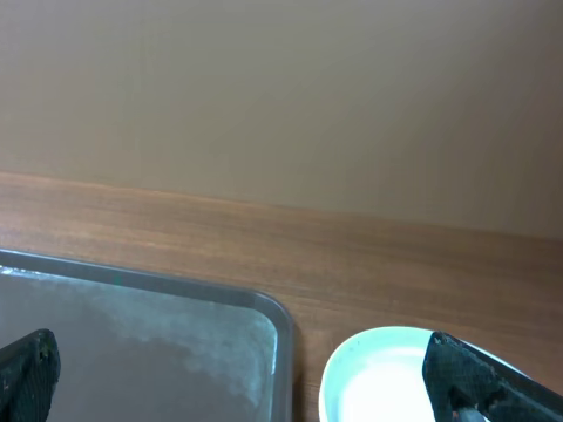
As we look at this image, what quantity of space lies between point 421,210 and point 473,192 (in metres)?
0.079

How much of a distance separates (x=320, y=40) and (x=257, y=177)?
221mm

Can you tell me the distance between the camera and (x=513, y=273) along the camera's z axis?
0.542 meters

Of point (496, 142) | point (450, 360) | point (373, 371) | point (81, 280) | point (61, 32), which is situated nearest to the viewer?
point (450, 360)

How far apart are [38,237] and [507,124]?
0.661 metres

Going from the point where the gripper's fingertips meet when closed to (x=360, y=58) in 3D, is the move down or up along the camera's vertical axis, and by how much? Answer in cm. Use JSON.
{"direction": "up", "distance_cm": 24.6}

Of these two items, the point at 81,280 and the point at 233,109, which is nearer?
the point at 81,280

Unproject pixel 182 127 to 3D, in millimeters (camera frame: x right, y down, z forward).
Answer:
(-155, -131, 579)

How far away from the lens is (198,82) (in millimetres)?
550

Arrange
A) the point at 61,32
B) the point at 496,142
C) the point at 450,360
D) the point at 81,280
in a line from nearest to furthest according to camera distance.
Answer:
1. the point at 450,360
2. the point at 81,280
3. the point at 61,32
4. the point at 496,142

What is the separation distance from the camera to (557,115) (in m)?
0.572

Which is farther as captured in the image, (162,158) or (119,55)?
(162,158)

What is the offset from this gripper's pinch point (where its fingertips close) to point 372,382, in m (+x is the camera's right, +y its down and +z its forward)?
(0.084, 0.107, 0.227)

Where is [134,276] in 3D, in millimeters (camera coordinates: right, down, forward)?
(-155, 69, 387)

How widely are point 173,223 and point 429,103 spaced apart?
40.4 cm

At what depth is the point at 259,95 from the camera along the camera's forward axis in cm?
55.8

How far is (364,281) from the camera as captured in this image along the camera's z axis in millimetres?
468

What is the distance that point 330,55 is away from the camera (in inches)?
21.04

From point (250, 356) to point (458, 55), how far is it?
0.474 meters

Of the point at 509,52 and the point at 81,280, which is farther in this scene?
the point at 509,52

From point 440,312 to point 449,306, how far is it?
0.022 meters

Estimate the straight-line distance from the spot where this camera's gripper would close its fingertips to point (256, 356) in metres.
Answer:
0.256

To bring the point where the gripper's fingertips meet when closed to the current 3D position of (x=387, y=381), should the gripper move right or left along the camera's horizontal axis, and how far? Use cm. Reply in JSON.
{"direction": "right", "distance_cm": 9.7}

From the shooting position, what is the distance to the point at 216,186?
622 mm

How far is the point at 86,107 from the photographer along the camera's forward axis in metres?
0.566

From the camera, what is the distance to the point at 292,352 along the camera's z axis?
0.325m

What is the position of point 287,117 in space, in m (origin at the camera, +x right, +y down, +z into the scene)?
(0.008, -0.139, 0.572)
